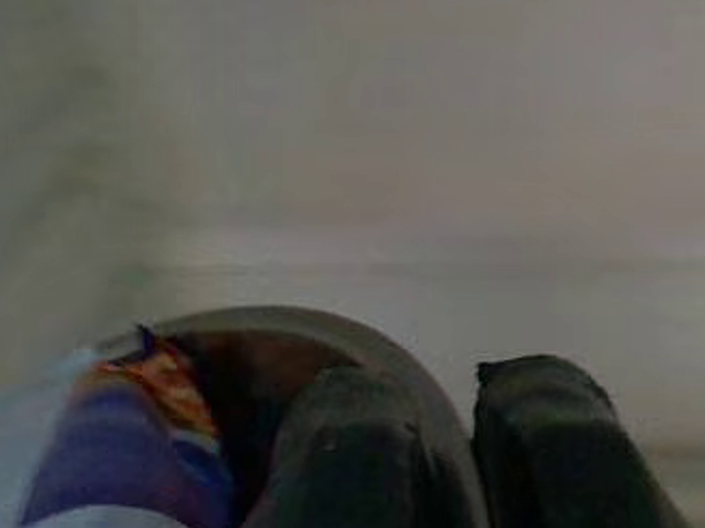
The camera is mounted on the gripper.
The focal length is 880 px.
the spot at pixel <447, 410> camera range ... 0.101 meters
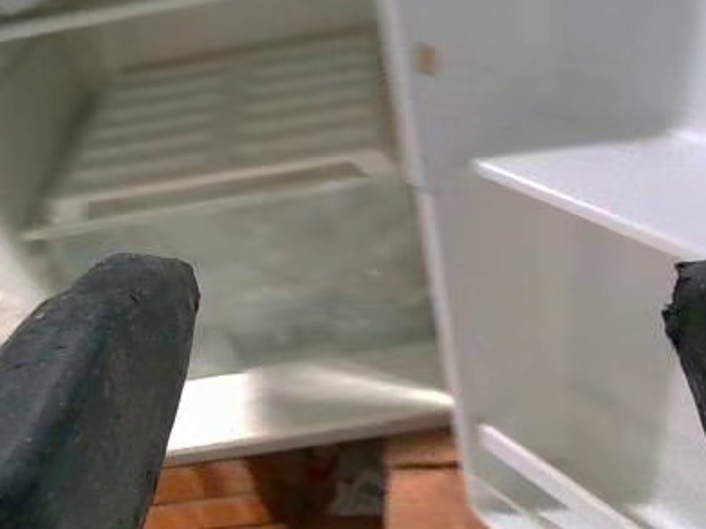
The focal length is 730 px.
the spot at pixel <573, 374> camera range ... 0.457 meters
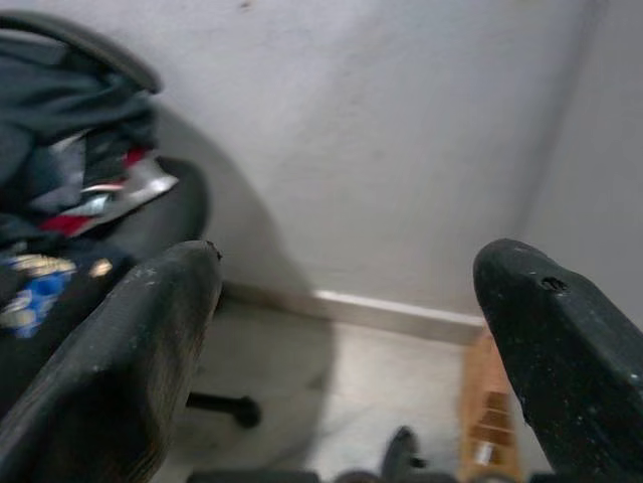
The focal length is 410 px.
the spot at pixel <161, 432> camera range ... 0.068 meters
